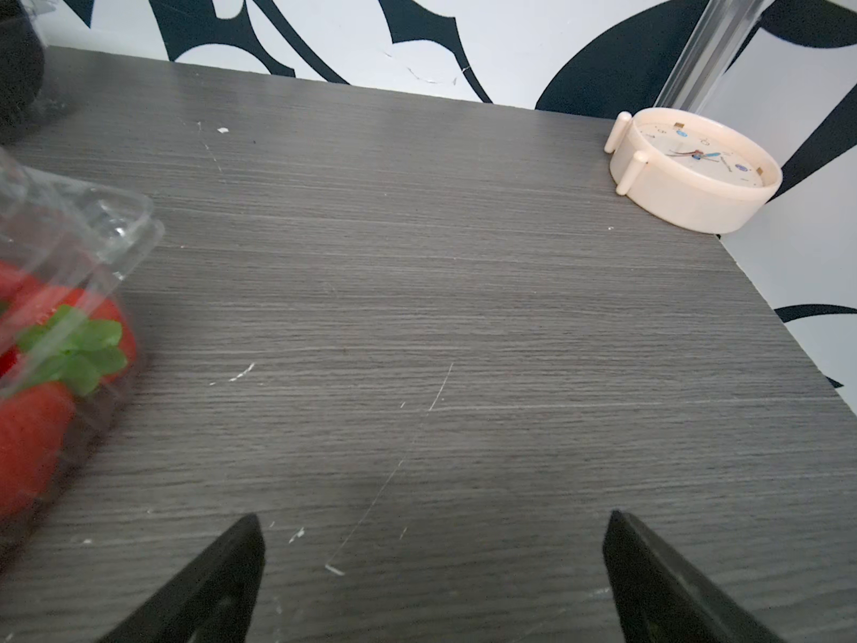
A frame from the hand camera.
I need the distance between the fingertips and the strawberry box at pixel (x=24, y=413).
[a] 12.8 cm
[b] 7.2 cm
[c] 4.0 cm
[d] 2.3 cm
a
